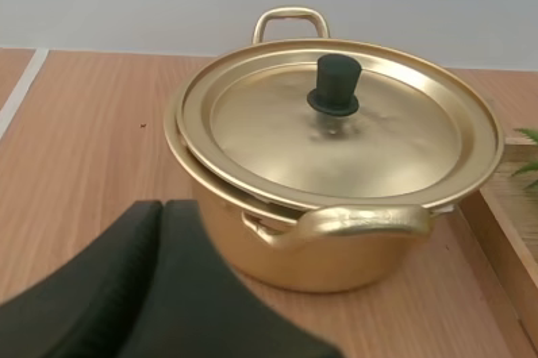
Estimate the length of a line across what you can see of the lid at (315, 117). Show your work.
True span: about 16.4 cm
Opposite edges: (206, 69), (475, 188)
Apparent span = sqrt((475 - 206)^2 + (188 - 69)^2) = 294 px
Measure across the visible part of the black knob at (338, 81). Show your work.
True span: about 3.1 cm
Opposite edges: (330, 113), (346, 56)
Apparent span = sqrt((346 - 330)^2 + (113 - 56)^2) = 59 px
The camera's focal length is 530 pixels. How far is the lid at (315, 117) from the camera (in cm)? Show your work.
Distance from the camera = focal length * true span / apparent span = 530 * 16.4 / 294 = 29.6 cm
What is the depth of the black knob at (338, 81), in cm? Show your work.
Distance from the camera = focal length * true span / apparent span = 530 * 3.1 / 59 = 27.8 cm
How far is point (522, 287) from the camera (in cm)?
26.8
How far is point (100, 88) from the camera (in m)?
0.443
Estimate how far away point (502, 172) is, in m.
0.358
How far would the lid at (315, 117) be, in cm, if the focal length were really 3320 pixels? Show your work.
Distance from the camera = focal length * true span / apparent span = 3320 * 16.4 / 294 = 185.2 cm
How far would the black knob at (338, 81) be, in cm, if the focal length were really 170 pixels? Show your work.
Distance from the camera = focal length * true span / apparent span = 170 * 3.1 / 59 = 8.9 cm
